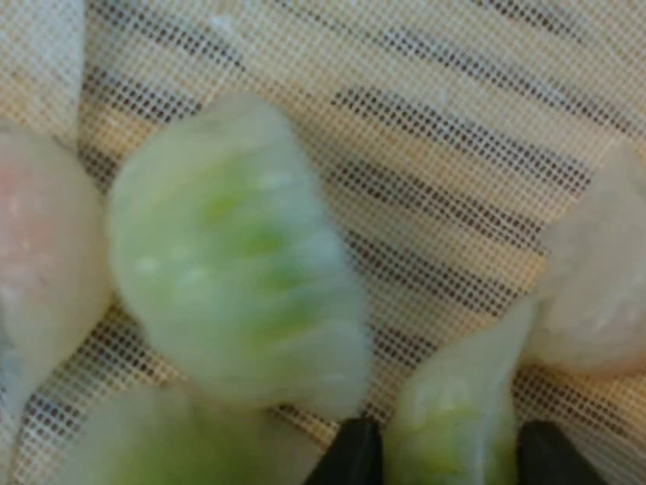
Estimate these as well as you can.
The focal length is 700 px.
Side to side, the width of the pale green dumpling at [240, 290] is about 3.1 cm.
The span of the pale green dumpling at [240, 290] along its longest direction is 4.5 cm.
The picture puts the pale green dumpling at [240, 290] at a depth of 9.9 cm.
